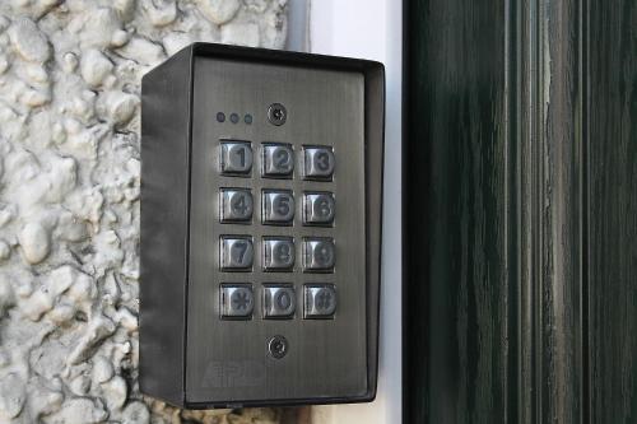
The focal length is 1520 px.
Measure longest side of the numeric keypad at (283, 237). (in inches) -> around 2.5 in
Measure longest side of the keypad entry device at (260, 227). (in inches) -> around 5.0 in
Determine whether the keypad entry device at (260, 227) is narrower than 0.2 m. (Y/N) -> Y
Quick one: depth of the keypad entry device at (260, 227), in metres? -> The depth is 0.541 m.
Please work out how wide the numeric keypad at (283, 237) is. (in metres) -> That'd be about 0.040 m.
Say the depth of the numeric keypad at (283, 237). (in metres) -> Looks like 0.544 m.
